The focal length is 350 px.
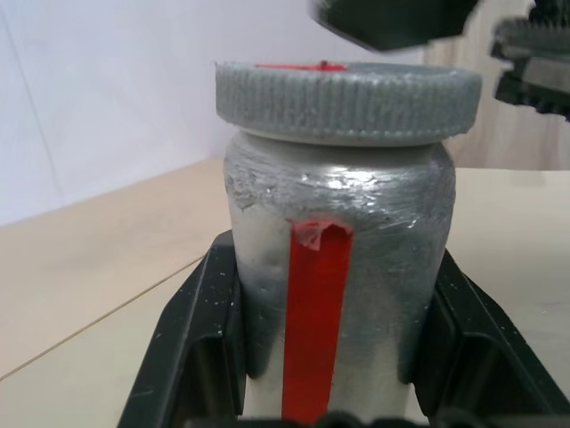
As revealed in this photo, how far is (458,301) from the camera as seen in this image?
0.065 meters

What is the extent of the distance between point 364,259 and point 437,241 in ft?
0.047

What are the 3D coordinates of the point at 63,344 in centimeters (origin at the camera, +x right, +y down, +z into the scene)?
(-17.0, 10.0, 26.2)

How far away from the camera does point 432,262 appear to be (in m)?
0.062

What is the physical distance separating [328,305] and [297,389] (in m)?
0.021

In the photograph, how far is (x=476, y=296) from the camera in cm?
6.7

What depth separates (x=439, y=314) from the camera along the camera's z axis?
0.064 metres

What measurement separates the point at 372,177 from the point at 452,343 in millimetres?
33

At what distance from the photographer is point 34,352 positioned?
0.256 m

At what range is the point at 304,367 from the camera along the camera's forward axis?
66 millimetres

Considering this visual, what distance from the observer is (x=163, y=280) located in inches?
13.31

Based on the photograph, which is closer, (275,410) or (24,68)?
(275,410)

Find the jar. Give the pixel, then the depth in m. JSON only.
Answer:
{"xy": [337, 285], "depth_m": 0.059}

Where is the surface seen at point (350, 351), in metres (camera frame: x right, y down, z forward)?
(0.012, 0.025, 0.064)

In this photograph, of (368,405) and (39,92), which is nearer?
(368,405)

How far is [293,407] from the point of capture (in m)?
0.071
